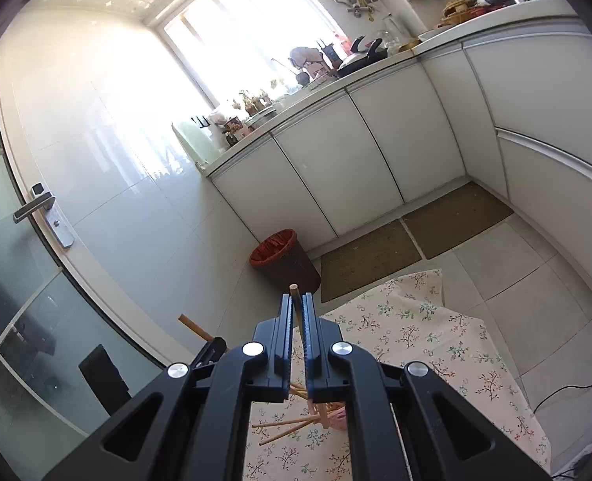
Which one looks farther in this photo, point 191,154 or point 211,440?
point 191,154

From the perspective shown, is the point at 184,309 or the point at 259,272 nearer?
the point at 184,309

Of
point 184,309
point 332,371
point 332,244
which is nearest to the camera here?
point 332,371

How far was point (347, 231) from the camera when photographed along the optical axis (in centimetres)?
128.4

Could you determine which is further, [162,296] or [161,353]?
[162,296]

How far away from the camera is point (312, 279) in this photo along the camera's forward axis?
1.183 metres

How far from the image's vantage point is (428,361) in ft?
1.205

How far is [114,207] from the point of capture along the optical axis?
2.024ft

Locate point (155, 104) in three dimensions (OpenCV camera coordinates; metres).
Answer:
(-0.745, -0.722, 0.971)

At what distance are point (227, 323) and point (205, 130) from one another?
3.818 feet

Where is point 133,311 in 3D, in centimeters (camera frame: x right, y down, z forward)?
(-37.8, 16.4, 45.0)

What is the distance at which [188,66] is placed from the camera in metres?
1.389

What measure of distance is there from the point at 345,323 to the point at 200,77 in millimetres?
1927

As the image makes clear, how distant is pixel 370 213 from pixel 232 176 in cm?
73.6

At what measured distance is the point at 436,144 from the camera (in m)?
0.970

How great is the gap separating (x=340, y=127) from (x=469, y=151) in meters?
0.633

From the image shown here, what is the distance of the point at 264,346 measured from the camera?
0.078 meters

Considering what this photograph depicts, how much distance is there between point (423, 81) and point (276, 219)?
1.033 meters

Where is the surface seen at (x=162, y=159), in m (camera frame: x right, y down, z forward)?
(-0.590, -0.359, 0.913)

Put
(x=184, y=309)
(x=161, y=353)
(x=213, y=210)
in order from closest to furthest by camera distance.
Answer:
(x=161, y=353) < (x=184, y=309) < (x=213, y=210)

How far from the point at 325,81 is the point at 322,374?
154.9 centimetres

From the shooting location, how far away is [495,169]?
703 mm

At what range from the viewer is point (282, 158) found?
1.100 m
